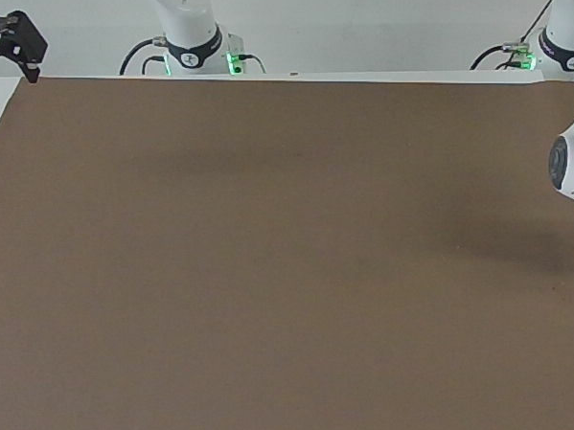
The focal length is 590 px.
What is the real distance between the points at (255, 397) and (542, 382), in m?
0.427
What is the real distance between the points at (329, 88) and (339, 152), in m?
0.173
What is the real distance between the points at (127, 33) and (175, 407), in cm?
139.9
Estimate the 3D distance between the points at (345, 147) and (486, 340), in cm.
45.0
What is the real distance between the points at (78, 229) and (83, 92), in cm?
34.0
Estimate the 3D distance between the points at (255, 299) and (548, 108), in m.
0.695
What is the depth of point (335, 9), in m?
1.837
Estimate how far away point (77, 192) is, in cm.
106.6
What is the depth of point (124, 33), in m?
1.870
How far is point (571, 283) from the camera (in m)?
0.974
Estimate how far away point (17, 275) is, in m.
0.968
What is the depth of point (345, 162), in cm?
111.7
